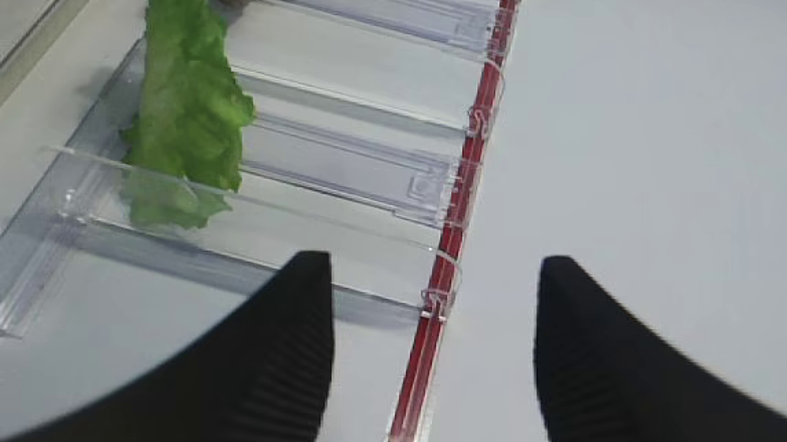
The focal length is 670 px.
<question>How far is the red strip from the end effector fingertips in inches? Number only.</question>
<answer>7.0</answer>
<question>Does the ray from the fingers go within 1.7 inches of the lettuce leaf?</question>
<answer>no</answer>
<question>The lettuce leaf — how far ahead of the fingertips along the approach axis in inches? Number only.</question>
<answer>5.8</answer>
